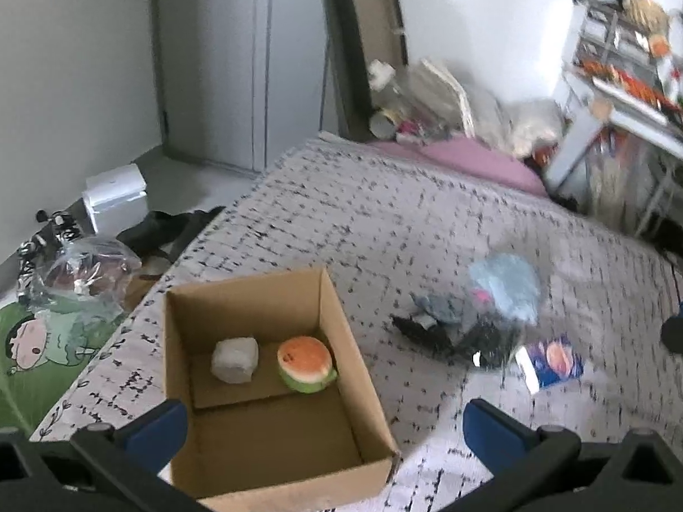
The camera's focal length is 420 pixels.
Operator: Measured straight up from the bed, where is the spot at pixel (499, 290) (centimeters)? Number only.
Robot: 4.3
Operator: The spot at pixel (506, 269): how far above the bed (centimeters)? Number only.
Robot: 5.9
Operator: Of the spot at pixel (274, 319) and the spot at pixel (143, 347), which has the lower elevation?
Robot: spot at pixel (143, 347)
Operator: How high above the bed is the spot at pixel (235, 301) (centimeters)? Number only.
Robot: 6.1
